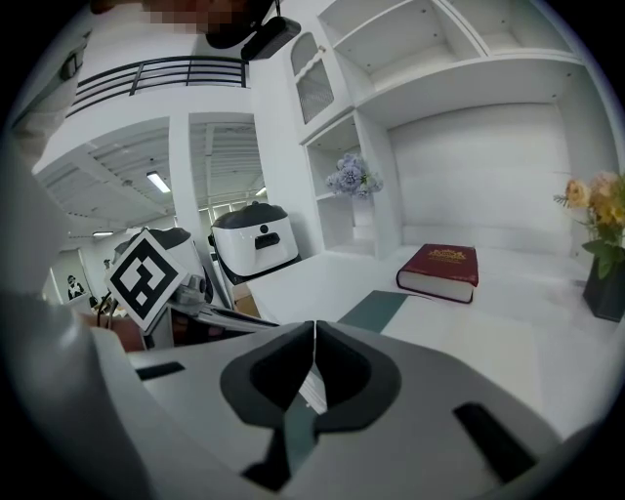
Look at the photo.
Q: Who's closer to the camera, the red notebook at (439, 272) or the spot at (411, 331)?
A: Pretty sure it's the spot at (411, 331).
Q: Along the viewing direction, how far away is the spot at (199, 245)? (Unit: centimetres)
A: It's roughly 124 cm from the lens.
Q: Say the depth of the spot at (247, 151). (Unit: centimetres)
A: Estimated at 269 cm.
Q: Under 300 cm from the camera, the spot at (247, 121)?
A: yes
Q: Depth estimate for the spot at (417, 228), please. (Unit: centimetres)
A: 54 cm or so.
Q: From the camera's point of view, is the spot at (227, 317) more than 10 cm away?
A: yes
